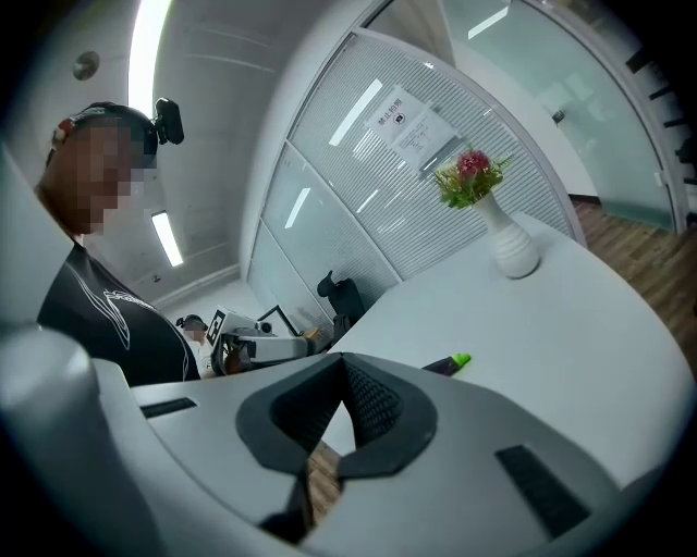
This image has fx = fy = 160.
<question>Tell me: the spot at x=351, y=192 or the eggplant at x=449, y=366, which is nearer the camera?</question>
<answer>In the comparison between the spot at x=351, y=192 and the eggplant at x=449, y=366, the closer to the camera is the eggplant at x=449, y=366.</answer>
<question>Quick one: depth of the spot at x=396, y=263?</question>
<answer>Seen from the camera, the spot at x=396, y=263 lies at a depth of 118.2cm.</answer>
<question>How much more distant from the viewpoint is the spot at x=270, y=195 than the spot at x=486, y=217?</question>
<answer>The depth gap between the spot at x=486, y=217 and the farther spot at x=270, y=195 is 149.3cm.</answer>
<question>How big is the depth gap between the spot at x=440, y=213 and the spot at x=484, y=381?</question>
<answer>The depth of the spot at x=440, y=213 exceeds that of the spot at x=484, y=381 by 68.4cm.</answer>
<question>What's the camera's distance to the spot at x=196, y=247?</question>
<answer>The photo places the spot at x=196, y=247 at a depth of 290.0cm.</answer>
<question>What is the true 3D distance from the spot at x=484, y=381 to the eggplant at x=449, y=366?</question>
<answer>Between the spot at x=484, y=381 and the eggplant at x=449, y=366, the distance is 6.9cm.</answer>
